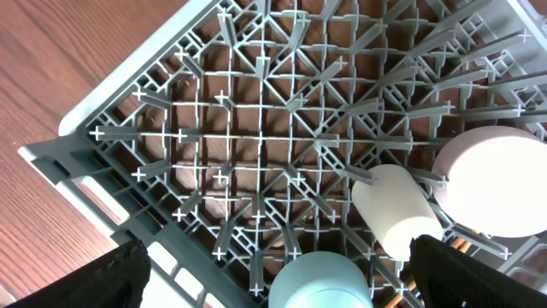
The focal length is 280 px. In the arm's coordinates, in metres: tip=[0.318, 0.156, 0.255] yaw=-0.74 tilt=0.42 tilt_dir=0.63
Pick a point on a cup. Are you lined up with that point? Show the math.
Cup: pixel (396, 210)
Where the gripper would land: (257, 173)
Offset right in the image ~ 0.132 m
Offset up in the image ~ -0.026 m
Image right, in the arm's axes = (cos(yaw), sin(yaw)) = (cos(-0.74), sin(-0.74)) = (0.738, -0.674)
Image up, in the arm's axes = (-sin(yaw), cos(yaw)) = (0.674, 0.738)
Move = offset right * image right + offset up * image up = 0.132 * (0.738, -0.674) + (-0.026) * (0.674, 0.738) = (0.080, -0.108) m
New position = tip + move = (0.318, 0.156) + (0.080, -0.108) = (0.398, 0.048) m
Distance to move = sqrt(0.080**2 + (-0.108)**2) = 0.134 m
Lined up (within 0.02 m)? 0.134 >= 0.02, so no
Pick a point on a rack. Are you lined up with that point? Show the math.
Rack: pixel (239, 128)
Where the gripper would land: (257, 173)
Offset right in the image ~ -0.022 m
Offset up in the image ~ 0.056 m
Image right, in the arm's axes = (cos(yaw), sin(yaw)) = (cos(-0.74), sin(-0.74)) = (0.738, -0.674)
Image up, in the arm's axes = (-sin(yaw), cos(yaw)) = (0.674, 0.738)
Move = offset right * image right + offset up * image up = -0.022 * (0.738, -0.674) + 0.056 * (0.674, 0.738) = (0.022, 0.056) m
New position = tip + move = (0.318, 0.156) + (0.022, 0.056) = (0.340, 0.212) m
Distance to move = sqrt(0.022**2 + 0.056**2) = 0.060 m
Lined up (within 0.02 m)? 0.060 >= 0.02, so no
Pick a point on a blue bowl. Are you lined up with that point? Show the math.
Blue bowl: pixel (320, 282)
Where the gripper would land: (257, 173)
Offset right in the image ~ 0.063 m
Offset up in the image ~ -0.102 m
Image right, in the arm's axes = (cos(yaw), sin(yaw)) = (cos(-0.74), sin(-0.74)) = (0.738, -0.674)
Image up, in the arm's axes = (-sin(yaw), cos(yaw)) = (0.674, 0.738)
Move = offset right * image right + offset up * image up = 0.063 * (0.738, -0.674) + (-0.102) * (0.674, 0.738) = (-0.022, -0.118) m
New position = tip + move = (0.318, 0.156) + (-0.022, -0.118) = (0.296, 0.038) m
Distance to move = sqrt((-0.022)**2 + (-0.118)**2) = 0.120 m
Lined up (within 0.02 m)? 0.120 >= 0.02, so no
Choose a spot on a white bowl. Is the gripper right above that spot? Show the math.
White bowl: pixel (495, 185)
Where the gripper would land: (257, 173)
Offset right in the image ~ 0.231 m
Offset up in the image ~ -0.001 m
Image right, in the arm's axes = (cos(yaw), sin(yaw)) = (cos(-0.74), sin(-0.74)) = (0.738, -0.674)
Image up, in the arm's axes = (-sin(yaw), cos(yaw)) = (0.674, 0.738)
Move = offset right * image right + offset up * image up = 0.231 * (0.738, -0.674) + (-0.001) * (0.674, 0.738) = (0.170, -0.156) m
New position = tip + move = (0.318, 0.156) + (0.170, -0.156) = (0.488, 0.000) m
Distance to move = sqrt(0.170**2 + (-0.156)**2) = 0.231 m
Lined up (within 0.02 m)? 0.231 >= 0.02, so no
